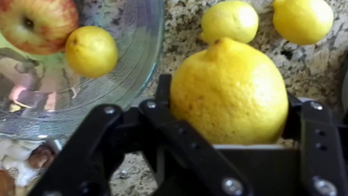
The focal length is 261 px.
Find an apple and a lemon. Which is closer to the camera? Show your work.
Apple: at (36, 15), depth ~ 26.3 cm
Lemon: at (228, 99), depth ~ 11.5 cm
Compare the depths: 11.5 < 26.3
Answer: lemon
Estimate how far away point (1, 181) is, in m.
0.417
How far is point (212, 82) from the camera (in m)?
0.120
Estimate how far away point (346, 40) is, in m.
0.354
